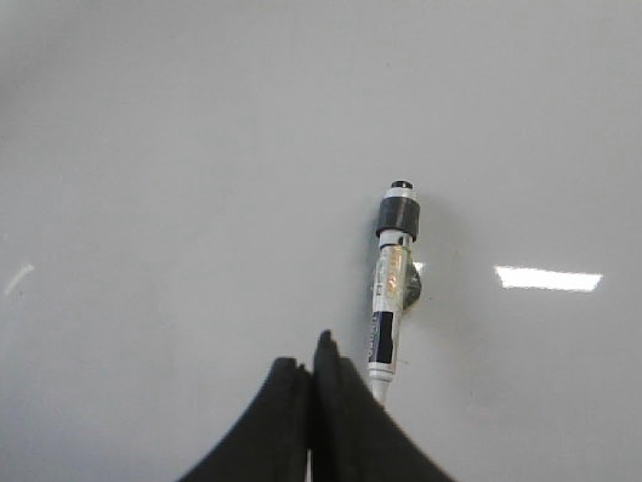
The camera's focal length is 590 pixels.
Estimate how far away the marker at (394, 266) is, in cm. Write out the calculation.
Actual size: about 12.6 cm
Endpoints: (385, 398), (400, 181)
Size in the image = sqrt((400 - 385)^2 + (398 - 181)^2) = 218 px
Distance = focal length * actual size / size in the image = 590 * 12.6 / 218 = 34.1 cm
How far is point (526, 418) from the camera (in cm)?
34.5
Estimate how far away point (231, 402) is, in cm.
35.9
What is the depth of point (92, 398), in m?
0.367
